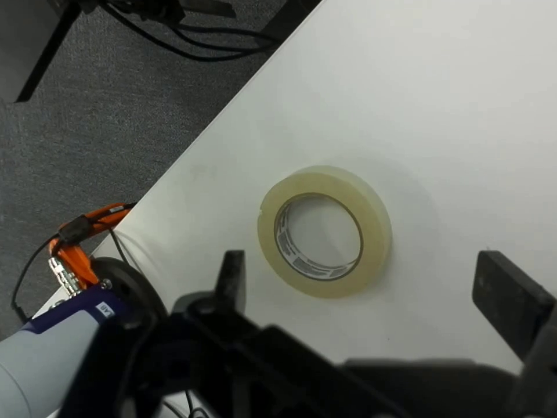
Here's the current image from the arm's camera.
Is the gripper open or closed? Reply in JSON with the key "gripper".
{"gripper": "open"}
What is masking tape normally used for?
It is used to cover edges or surfaces when painting, or to hold things in place temporarily.
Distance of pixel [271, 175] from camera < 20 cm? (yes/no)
no
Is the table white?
Yes, it's white.
